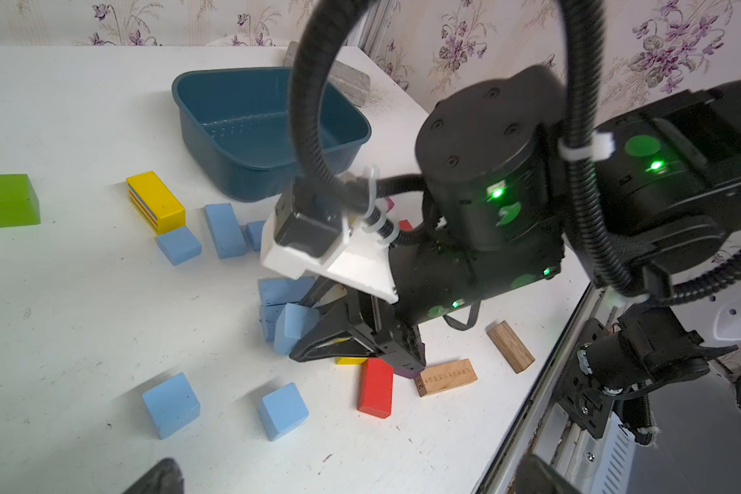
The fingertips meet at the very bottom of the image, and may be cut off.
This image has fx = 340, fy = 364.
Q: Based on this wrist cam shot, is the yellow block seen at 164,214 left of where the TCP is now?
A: yes
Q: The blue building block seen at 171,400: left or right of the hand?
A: left
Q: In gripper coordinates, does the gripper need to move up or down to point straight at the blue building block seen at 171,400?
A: down
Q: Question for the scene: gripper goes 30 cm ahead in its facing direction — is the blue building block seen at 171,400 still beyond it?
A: no
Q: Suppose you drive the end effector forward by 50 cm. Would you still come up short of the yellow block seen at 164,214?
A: no
